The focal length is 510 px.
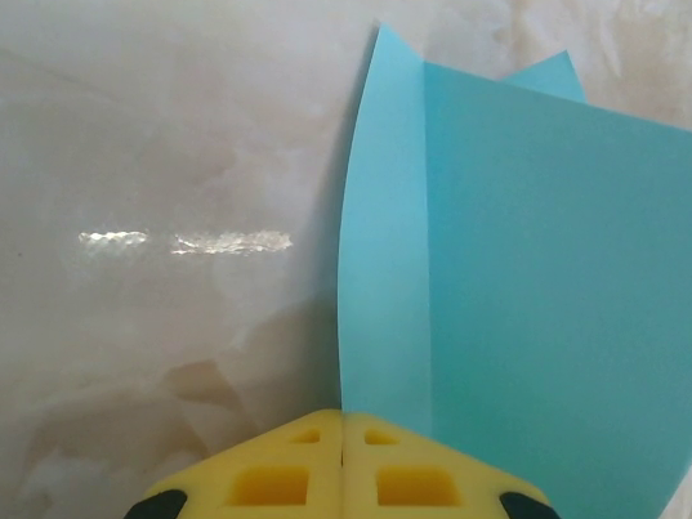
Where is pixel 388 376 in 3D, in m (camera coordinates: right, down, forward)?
(0.009, 0.025, 0.107)

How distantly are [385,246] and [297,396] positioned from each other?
35 mm

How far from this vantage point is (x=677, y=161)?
0.084 m

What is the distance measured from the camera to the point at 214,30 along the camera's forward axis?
0.085 meters

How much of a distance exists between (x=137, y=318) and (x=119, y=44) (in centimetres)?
4.3

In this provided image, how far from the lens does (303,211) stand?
0.098 metres

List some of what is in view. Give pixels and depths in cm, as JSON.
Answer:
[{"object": "paper", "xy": [541, 300], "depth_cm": 9.8}]

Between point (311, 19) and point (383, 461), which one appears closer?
point (383, 461)

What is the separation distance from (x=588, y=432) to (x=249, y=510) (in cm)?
6.5

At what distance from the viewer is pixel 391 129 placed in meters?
0.106

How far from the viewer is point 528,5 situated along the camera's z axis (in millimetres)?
133

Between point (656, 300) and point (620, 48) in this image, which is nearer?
point (656, 300)

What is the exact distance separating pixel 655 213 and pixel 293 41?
0.233 ft

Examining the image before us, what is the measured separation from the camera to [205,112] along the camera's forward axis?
0.280ft

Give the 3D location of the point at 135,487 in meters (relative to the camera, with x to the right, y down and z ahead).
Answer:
(-0.035, 0.038, 0.084)

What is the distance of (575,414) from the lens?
9.5cm

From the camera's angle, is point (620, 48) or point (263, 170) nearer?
point (263, 170)

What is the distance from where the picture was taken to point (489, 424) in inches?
4.14
